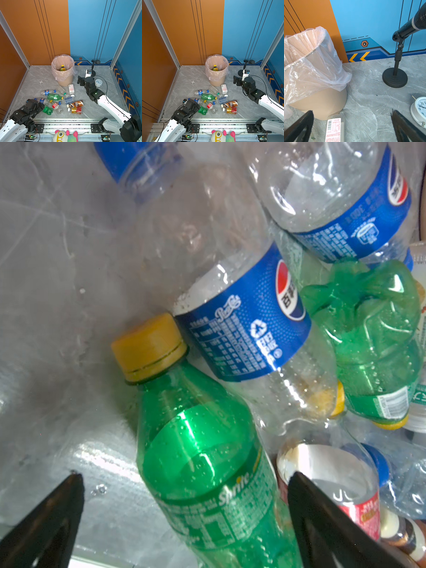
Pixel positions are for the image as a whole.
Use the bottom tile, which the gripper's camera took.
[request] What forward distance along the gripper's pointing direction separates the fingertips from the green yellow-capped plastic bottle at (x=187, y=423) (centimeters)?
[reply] 1.2 centimeters
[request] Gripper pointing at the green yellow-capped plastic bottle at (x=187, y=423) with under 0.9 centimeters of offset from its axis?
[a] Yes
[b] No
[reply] [b] No
